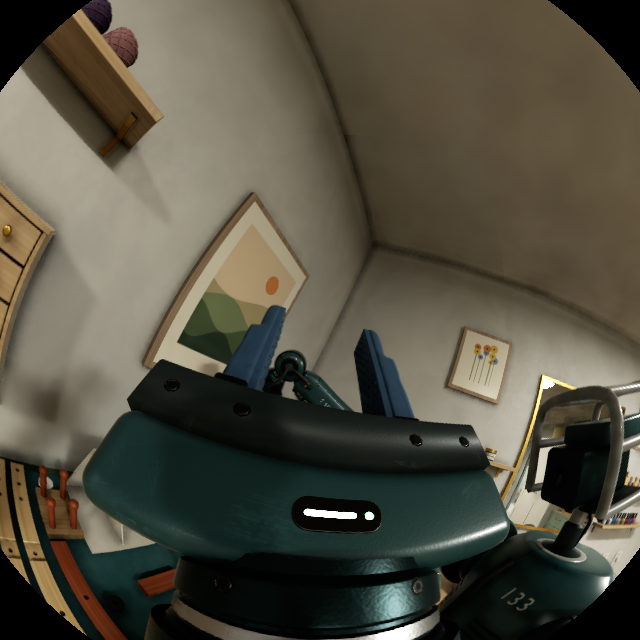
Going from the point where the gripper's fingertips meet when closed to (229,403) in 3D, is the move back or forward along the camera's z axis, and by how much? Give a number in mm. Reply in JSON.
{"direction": "back", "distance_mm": 97}

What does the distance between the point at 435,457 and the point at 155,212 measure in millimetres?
575

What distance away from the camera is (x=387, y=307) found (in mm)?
1306

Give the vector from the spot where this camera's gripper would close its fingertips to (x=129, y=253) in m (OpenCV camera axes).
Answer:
(-0.396, -0.145, 0.214)

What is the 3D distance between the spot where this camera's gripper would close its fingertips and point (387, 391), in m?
0.066

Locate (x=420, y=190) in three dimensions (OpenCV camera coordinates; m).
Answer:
(0.477, -0.615, 0.939)

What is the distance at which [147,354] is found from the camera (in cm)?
45.4

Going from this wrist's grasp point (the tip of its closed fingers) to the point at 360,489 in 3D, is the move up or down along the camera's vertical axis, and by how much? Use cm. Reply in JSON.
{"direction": "down", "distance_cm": 3.0}

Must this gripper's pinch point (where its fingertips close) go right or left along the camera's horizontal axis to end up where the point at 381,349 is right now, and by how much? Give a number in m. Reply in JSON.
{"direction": "right", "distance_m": 0.034}

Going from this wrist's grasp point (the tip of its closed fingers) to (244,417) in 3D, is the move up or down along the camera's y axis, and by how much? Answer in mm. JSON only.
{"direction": "down", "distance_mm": 17}

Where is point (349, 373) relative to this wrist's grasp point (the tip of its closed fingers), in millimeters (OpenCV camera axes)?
(155, 275, 1071)

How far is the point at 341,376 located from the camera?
1.230 meters

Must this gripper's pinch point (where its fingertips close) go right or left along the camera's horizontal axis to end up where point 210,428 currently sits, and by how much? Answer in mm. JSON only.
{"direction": "left", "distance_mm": 27}

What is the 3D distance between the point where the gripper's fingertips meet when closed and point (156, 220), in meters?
0.482

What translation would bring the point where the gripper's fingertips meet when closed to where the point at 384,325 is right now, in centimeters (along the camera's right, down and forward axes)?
(35.4, 2.3, 111.7)

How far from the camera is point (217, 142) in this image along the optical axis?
1.413 ft

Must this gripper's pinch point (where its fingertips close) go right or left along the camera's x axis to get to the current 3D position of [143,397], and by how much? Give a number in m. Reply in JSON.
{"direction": "left", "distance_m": 0.046}

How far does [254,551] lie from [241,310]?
70.3cm

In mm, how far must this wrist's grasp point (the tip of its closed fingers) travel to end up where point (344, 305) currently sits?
1260

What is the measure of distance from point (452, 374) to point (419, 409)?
0.238 metres
